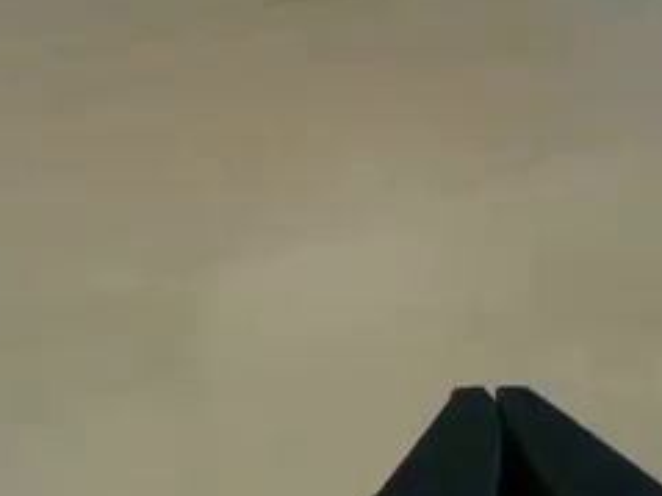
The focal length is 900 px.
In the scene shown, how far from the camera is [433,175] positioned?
0.254 metres

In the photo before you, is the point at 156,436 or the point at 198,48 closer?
the point at 156,436

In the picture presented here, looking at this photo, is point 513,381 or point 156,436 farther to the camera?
point 513,381

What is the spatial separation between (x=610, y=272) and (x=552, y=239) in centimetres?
2.3

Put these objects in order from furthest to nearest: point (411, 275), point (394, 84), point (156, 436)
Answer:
point (394, 84) → point (411, 275) → point (156, 436)

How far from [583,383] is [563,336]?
0.014 meters

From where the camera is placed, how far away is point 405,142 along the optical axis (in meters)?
0.254

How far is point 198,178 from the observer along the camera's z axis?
22.2cm

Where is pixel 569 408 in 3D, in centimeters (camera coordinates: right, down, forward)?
(6.6, 4.4, 24.2)

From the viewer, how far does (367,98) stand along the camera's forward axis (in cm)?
25.4

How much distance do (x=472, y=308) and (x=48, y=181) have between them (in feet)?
0.366

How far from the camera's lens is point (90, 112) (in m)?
0.216

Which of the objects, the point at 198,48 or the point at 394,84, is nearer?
the point at 198,48

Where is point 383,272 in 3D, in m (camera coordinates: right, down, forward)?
(0.014, 0.007, 0.233)

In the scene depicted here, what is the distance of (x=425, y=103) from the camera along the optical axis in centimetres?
26.3

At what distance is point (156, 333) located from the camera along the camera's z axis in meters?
0.201

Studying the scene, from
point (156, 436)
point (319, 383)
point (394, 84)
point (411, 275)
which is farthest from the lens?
point (394, 84)

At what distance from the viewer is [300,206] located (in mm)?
231

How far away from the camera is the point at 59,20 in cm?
22.2

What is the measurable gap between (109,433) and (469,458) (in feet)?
0.405

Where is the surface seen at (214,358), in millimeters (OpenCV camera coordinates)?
(-26, 25, 205)

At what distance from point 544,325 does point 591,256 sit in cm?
3.3

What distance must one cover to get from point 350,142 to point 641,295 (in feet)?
0.338
